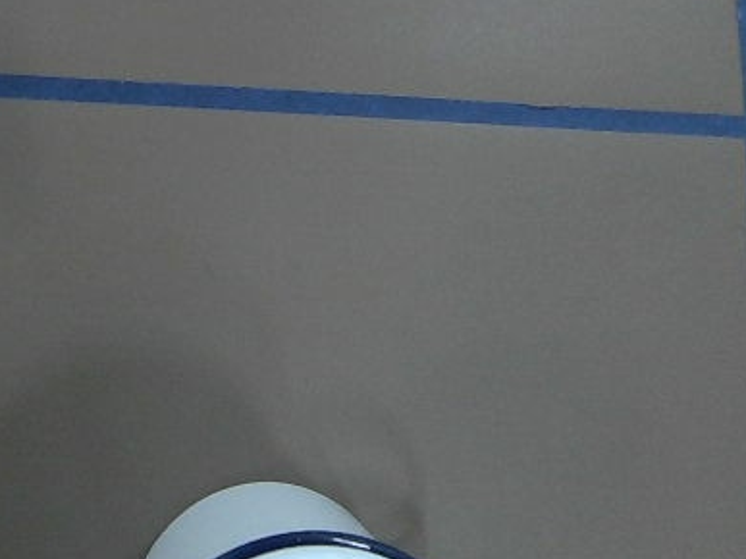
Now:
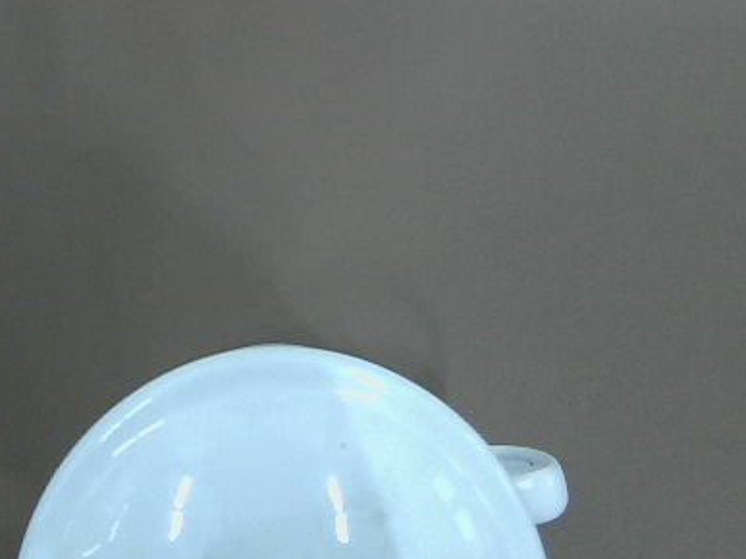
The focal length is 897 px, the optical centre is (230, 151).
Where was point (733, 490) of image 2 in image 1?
out of view
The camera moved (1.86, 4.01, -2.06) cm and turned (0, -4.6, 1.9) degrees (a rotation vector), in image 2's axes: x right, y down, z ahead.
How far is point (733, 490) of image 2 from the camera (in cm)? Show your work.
Same point in image 1: out of view, so can't triangulate
Depth ≈ 35.3 cm
